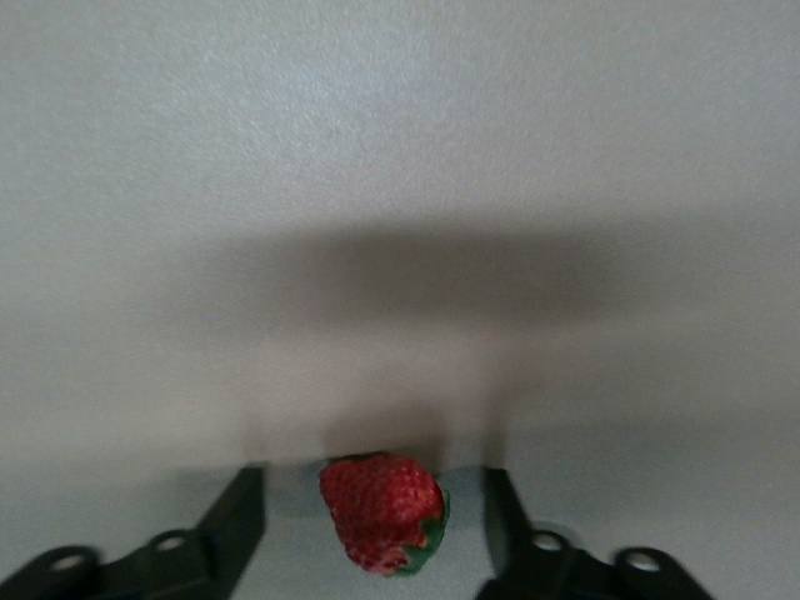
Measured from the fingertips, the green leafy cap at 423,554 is 4.0 cm away.
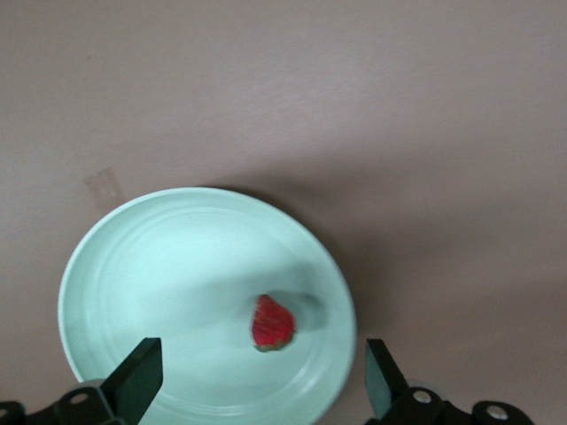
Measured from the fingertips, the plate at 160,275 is 11.1 cm away.
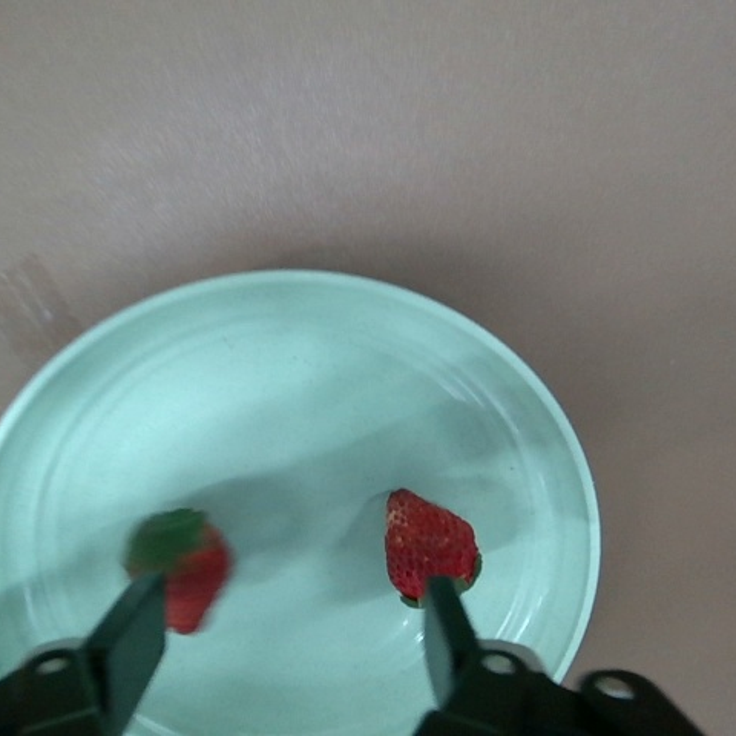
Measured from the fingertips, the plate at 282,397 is 6.2 cm away.
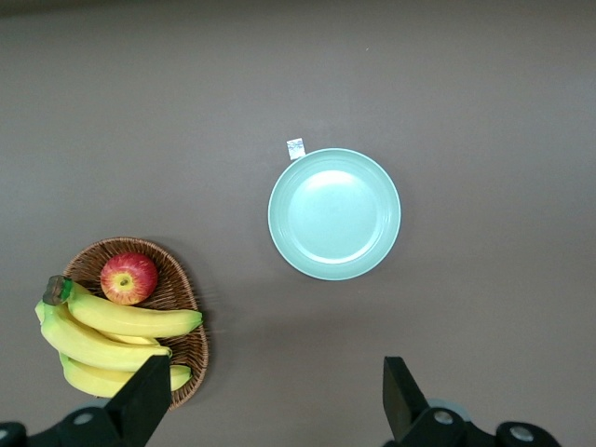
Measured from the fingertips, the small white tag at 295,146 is 43.1 cm away.
